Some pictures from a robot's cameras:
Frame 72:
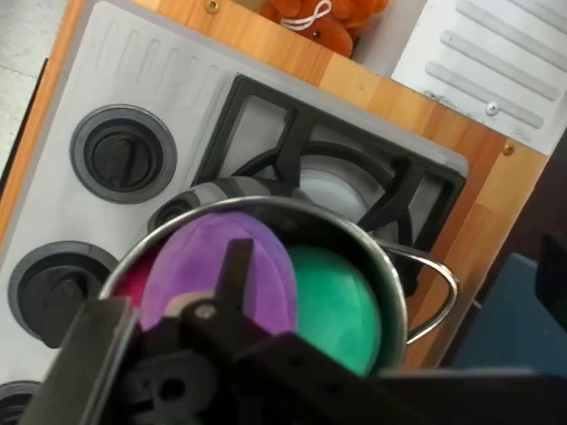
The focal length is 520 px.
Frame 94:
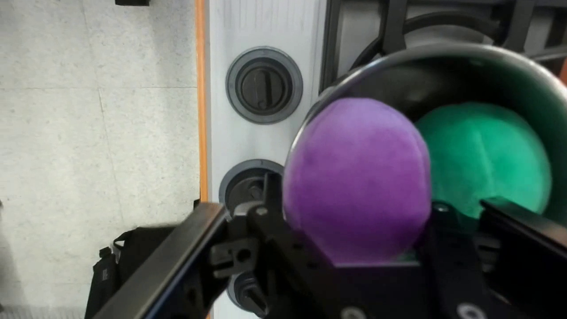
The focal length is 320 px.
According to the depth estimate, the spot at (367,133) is 117 mm from the camera.
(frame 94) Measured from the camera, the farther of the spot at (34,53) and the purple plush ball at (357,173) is the spot at (34,53).
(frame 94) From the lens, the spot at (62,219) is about 1016 mm away.
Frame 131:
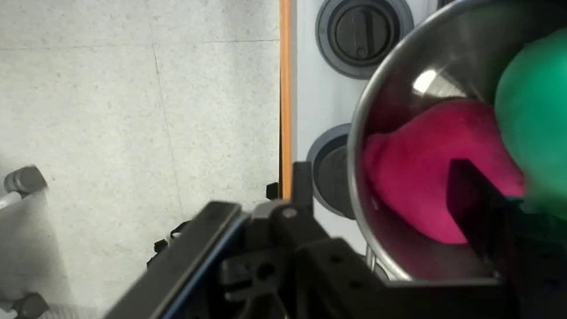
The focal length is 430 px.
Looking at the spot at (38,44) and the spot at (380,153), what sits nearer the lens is the spot at (380,153).
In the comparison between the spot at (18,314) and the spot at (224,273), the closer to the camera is the spot at (224,273).
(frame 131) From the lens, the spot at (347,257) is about 95 mm away.
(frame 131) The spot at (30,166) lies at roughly 1181 mm from the camera.
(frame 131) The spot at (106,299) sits 1307 mm from the camera.
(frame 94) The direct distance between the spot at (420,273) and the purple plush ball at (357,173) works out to 39 mm.
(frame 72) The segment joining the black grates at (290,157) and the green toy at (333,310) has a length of 87 mm.
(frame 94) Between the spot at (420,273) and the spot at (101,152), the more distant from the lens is the spot at (101,152).
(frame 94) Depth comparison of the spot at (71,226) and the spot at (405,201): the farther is the spot at (71,226).
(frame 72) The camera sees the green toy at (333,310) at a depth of 178 mm.
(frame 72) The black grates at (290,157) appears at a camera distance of 240 mm.
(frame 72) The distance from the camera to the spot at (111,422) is 89 mm.
